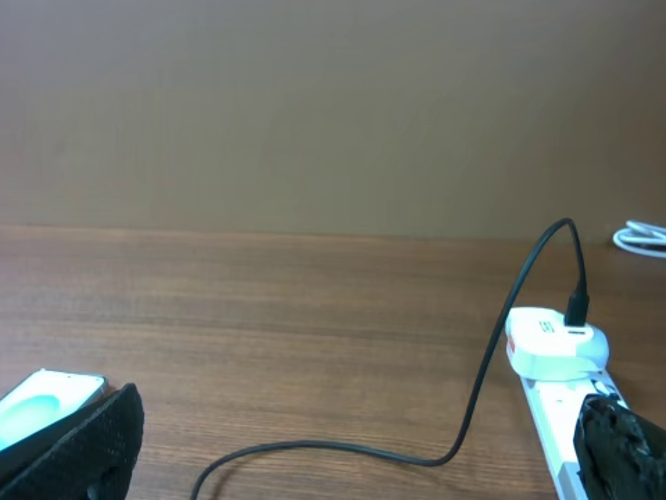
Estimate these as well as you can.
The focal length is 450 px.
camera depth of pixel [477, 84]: 53.9 centimetres.
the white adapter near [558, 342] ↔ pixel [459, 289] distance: 18.2 centimetres.
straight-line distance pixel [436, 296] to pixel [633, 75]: 35.9 centimetres.
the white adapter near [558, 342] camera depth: 32.3 centimetres.
